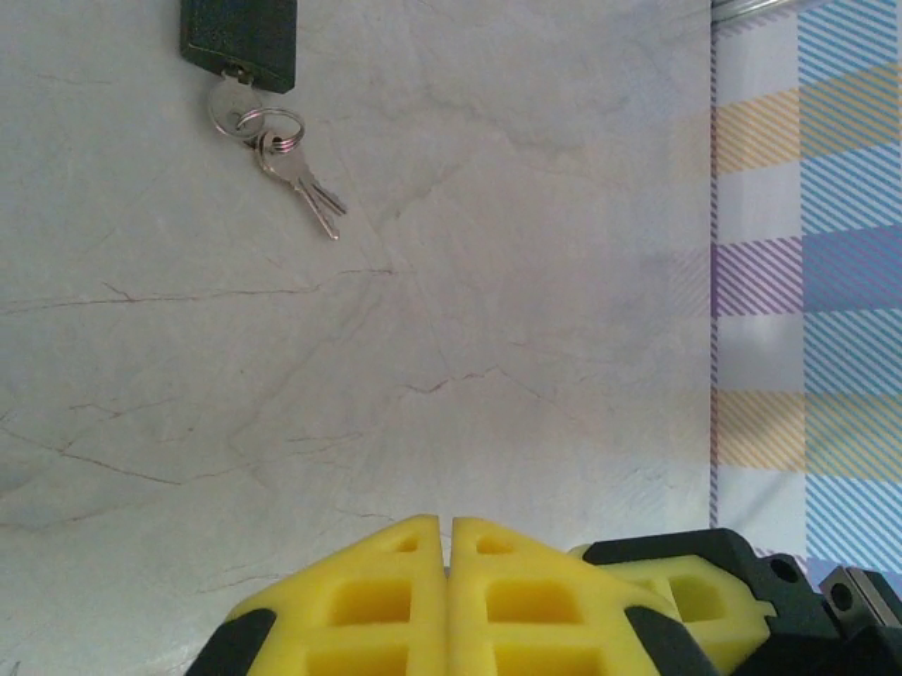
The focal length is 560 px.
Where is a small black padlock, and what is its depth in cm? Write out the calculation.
Position in the image: (248, 35)
Edges: (181, 46), (295, 46)
Size in pixels = 295 - 181 = 114 px
True size ≈ 3.3 cm
Depth = focal length × true size / size in pixels = 560 × 3.3 / 114 = 16.2 cm
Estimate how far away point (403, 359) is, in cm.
22.0
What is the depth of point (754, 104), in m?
0.658
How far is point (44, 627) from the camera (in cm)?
12.6
